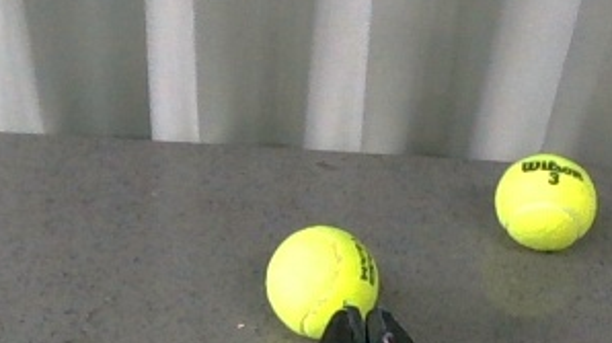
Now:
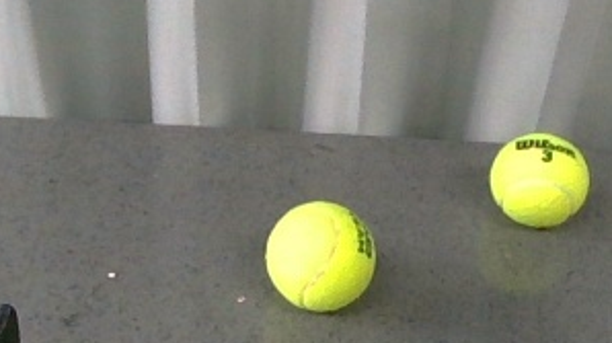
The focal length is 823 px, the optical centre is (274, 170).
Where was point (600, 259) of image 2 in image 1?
[608, 283]
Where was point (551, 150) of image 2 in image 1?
[558, 173]
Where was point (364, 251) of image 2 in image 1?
[367, 278]
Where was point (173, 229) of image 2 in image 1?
[171, 250]
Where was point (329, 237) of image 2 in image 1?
[331, 263]
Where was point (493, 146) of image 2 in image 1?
[498, 165]
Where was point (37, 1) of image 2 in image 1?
[35, 15]
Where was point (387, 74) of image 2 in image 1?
[390, 91]
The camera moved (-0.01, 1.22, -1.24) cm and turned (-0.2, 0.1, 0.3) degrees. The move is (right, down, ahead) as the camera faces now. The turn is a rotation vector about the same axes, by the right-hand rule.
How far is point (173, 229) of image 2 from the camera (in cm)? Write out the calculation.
Same point in image 1: (171, 250)
Lens distortion: small
Corrected for the turn = (171, 250) rotated by (0.2, -0.1, -0.3) degrees = (170, 248)
Parallax in y = 248 − 229 = 19 px
Pixels from centre = 248 − 170 = 78 px
Depth = (focal length × move down − pixels from centre × move ahead) / parallax = (823 × 1.22 − 78 × (-1.24)) / 19 = (1004.06 − (-96.72)) / 19 = 1100.78 / 19 = 57.9 cm
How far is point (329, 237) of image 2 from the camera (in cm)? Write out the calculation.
Same point in image 1: (331, 263)
Lens distortion: small
Corrected for the turn = (331, 263) rotated by (0.2, -0.1, -0.3) degrees = (330, 260)
Parallax in y = 260 − 237 = 23 px
Pixels from centre = 260 − 170 = 90 px
Depth = (focal length × move down − pixels from centre × move ahead) / parallax = (823 × 1.22 − 90 × (-1.24)) / 23 = (1004.06 − (-111.6)) / 23 = 1115.66 / 23 = 48.5 cm
